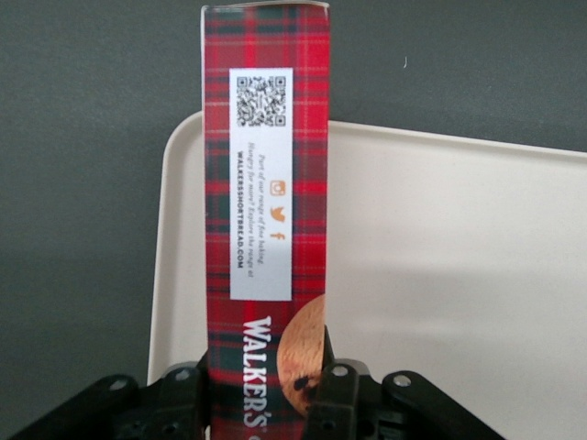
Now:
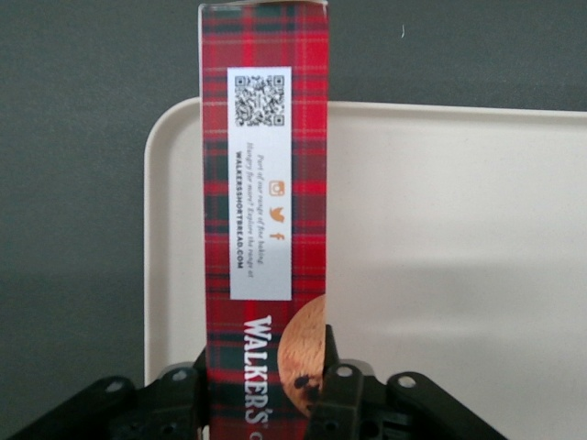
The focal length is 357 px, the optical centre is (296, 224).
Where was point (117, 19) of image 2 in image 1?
[145, 27]
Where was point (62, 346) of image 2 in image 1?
[72, 326]
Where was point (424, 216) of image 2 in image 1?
[411, 230]
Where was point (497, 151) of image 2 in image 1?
[480, 177]
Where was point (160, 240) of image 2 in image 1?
[171, 235]
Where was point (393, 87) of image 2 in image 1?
[392, 112]
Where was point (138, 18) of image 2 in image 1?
[164, 28]
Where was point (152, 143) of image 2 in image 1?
[171, 146]
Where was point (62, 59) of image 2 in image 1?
[91, 60]
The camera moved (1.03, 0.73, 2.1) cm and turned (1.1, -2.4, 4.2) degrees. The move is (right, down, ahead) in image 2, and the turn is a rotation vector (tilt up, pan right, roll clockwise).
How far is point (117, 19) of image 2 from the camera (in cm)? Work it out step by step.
Same point in image 1: (145, 27)
Lens distortion: small
Corrected for the turn = (145, 27) rotated by (-1.1, 2.4, -4.2) degrees = (150, 50)
Disparity in x = 150 − 117 = 33 px
Pixels from centre = 150 − 296 = -146 px
Depth = (focal length × move right − pixels from centre × move ahead) ÷ disparity = (357 × 1.03 − (-146) × 2.1) ÷ 33 = (367.71 − (-306.6)) ÷ 33 = 674.31 ÷ 33 = 20.4 cm
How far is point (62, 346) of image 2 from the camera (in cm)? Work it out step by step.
Same point in image 1: (72, 326)
Lens distortion: small
Corrected for the turn = (72, 326) rotated by (-1.1, 2.4, -4.2) degrees = (99, 346)
Disparity in x = 99 − 62 = 37 px
Pixels from centre = 99 − 296 = -197 px
Depth = (focal length × move right − pixels from centre × move ahead) ÷ disparity = (357 × 1.03 − (-197) × 2.1) ÷ 37 = (367.71 − (-413.7)) ÷ 37 = 781.41 ÷ 37 = 21.1 cm
